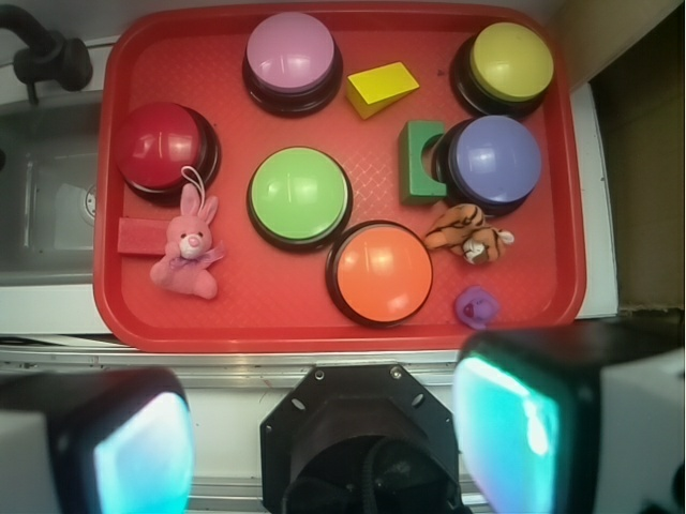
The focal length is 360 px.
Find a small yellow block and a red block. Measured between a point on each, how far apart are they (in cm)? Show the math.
Small yellow block: pixel (383, 88), depth ≈ 29.2 cm
Red block: pixel (137, 235), depth ≈ 29.0 cm
Difference across the image ≈ 23.9 cm
Depth difference = 29.2 − 29.0 = 0.2 cm
Straight-line distance = √(difference across the image² + depth difference²) = √(23.9² + 0.2²) = 23.9 cm
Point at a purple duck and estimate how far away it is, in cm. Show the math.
Location: (477, 306)
Edges: (460, 295), (491, 320)
Size in the image = √((491 − 460)² + (320 − 295)²) = 40 px
Actual size ≈ 3.2 cm
Depth = focal length × actual size / size in the image = 360 × 3.2 / 40 = 28.8 cm
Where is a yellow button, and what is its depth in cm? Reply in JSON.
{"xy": [511, 63], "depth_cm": 27.5}
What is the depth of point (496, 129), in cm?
27.2
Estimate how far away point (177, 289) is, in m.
0.288
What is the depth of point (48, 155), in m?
0.305
